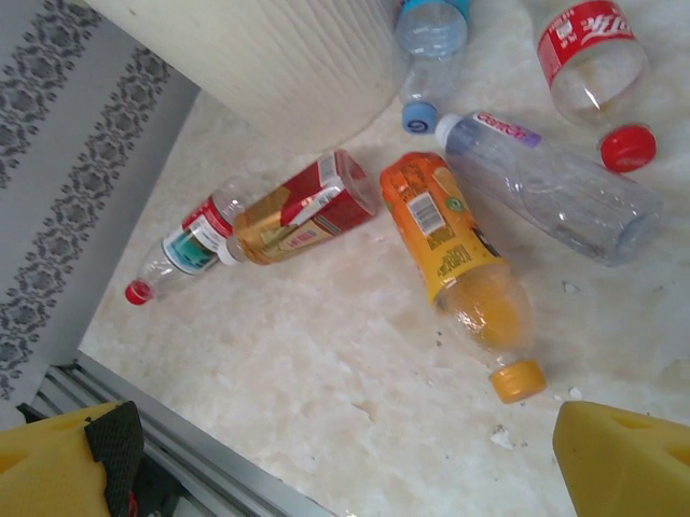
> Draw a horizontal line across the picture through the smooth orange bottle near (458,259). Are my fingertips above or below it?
below
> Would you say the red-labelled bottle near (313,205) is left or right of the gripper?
left
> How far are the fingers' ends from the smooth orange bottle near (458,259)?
213 mm
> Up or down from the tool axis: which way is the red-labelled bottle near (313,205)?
down
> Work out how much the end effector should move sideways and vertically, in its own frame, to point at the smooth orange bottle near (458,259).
right by 77 mm, then down by 51 mm
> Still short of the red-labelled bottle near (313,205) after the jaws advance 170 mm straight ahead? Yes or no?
yes
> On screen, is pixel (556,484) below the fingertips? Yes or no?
yes
